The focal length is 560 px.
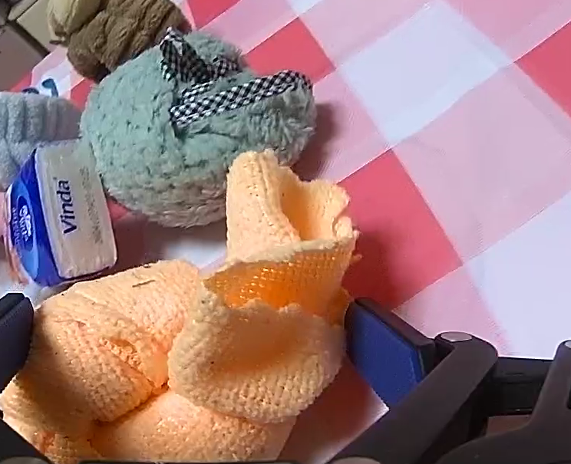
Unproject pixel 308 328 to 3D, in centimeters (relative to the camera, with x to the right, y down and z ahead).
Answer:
(0.5, 2.1, 12.2)

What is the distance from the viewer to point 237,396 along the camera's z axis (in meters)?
0.114

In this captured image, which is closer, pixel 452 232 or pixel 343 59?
pixel 452 232

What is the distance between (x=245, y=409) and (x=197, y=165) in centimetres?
11.3

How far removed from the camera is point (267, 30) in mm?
290

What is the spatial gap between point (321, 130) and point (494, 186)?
0.081 meters

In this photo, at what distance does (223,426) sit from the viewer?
0.116 metres

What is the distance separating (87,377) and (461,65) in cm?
17.0

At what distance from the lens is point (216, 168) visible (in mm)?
207

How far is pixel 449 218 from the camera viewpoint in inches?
6.99

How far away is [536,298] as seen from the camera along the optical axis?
148mm

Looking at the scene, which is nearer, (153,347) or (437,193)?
(153,347)

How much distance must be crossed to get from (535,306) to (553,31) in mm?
106

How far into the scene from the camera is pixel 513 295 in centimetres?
15.3

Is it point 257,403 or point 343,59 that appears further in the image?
point 343,59

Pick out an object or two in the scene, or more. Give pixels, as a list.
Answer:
- orange knit cloth (179, 343)

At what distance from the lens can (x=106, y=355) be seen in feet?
0.378

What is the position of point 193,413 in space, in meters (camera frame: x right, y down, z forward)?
(-0.018, 0.038, 0.116)
